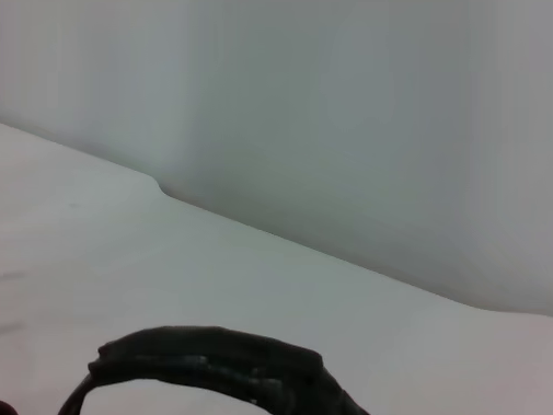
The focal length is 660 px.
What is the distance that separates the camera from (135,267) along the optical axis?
523mm

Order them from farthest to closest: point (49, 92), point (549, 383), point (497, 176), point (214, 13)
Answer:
point (49, 92) → point (214, 13) → point (497, 176) → point (549, 383)

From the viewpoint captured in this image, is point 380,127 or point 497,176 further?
point 380,127

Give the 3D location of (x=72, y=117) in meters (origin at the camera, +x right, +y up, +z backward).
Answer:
(-0.238, 0.105, -0.769)

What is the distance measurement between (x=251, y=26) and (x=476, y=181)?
0.744 ft

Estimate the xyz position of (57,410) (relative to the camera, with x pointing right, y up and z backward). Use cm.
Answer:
(-12.5, -11.6, -38.0)

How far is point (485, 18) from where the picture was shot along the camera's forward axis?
432 mm

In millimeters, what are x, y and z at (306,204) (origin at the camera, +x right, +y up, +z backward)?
(26, 3, -583)

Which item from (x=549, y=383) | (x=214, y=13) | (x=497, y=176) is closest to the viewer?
(x=549, y=383)

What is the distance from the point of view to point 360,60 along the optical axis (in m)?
0.50

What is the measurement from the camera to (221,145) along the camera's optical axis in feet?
2.06

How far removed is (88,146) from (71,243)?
0.774 ft

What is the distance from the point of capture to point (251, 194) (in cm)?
62.2

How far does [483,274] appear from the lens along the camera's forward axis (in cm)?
49.3

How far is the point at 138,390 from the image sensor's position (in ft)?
1.29

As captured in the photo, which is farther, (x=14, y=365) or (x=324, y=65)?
(x=324, y=65)

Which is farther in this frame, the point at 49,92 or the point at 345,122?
the point at 49,92

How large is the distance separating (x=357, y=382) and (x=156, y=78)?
38.5 cm

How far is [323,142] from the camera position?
0.55 meters

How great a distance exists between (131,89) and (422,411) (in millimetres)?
452

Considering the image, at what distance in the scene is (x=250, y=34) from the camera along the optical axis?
561 millimetres

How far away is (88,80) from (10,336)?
366mm

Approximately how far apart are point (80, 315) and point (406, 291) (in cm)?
23.4
